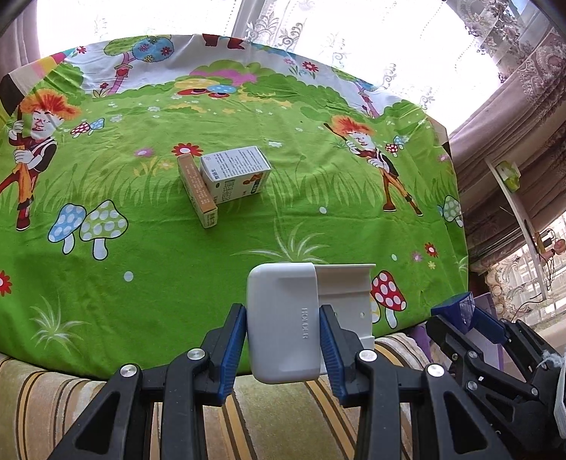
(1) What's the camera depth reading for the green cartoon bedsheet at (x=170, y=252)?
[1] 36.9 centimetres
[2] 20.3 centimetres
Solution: 2
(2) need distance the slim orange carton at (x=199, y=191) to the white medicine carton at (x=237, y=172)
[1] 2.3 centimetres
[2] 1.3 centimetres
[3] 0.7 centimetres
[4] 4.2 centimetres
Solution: 4
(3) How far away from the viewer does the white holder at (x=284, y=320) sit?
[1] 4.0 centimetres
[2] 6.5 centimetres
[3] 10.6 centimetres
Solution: 3
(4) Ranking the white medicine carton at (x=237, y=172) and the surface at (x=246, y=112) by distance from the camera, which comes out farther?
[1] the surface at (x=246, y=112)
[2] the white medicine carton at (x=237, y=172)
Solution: 1
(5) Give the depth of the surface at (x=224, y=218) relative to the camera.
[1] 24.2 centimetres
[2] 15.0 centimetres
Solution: 1
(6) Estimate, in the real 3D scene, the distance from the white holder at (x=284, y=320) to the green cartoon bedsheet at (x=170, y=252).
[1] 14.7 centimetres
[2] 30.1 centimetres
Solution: 1
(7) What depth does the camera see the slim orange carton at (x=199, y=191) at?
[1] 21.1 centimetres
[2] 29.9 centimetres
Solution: 1
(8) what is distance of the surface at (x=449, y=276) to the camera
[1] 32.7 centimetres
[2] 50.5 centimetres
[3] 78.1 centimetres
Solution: 1
